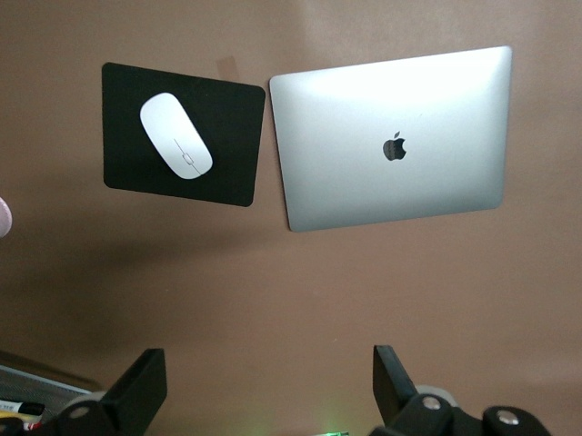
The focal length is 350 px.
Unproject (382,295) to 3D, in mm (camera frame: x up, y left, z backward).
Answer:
(-115, -138, -548)

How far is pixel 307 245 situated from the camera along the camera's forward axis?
1.702ft

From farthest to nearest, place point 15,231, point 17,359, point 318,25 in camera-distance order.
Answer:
point 17,359 → point 15,231 → point 318,25

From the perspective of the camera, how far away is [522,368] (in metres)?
0.599

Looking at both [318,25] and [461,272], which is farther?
[461,272]

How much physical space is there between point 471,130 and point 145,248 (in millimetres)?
483

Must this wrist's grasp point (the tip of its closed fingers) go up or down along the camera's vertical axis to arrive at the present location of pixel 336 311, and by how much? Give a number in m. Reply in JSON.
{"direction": "down", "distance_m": 0.079}

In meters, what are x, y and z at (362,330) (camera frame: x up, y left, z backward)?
(-0.175, -0.111, -0.569)

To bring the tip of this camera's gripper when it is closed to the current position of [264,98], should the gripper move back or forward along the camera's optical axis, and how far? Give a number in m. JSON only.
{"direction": "forward", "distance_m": 0.285}

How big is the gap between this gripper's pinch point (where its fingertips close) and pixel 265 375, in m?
0.479

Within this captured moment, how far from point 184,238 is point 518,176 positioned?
18.99 inches

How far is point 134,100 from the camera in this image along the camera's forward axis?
0.448 m

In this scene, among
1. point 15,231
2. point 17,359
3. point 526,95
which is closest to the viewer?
point 526,95

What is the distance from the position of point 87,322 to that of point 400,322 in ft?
1.644

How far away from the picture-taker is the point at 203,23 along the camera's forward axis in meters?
0.421

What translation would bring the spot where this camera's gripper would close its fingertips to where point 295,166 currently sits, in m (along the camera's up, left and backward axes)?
(0.136, -0.012, -0.309)

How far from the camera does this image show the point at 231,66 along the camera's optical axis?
438 millimetres

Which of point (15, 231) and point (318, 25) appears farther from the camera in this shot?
point (15, 231)

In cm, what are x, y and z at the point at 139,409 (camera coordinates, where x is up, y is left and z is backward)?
(-6.7, 5.5, -12.4)

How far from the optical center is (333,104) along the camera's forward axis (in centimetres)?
44.7

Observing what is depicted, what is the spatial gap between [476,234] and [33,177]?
2.082 feet

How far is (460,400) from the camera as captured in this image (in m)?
0.621

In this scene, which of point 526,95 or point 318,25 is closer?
point 318,25

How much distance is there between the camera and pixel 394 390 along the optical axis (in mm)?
117

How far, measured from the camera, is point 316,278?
1.762ft

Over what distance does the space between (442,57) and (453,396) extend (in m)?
0.553

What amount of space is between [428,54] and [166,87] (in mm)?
331
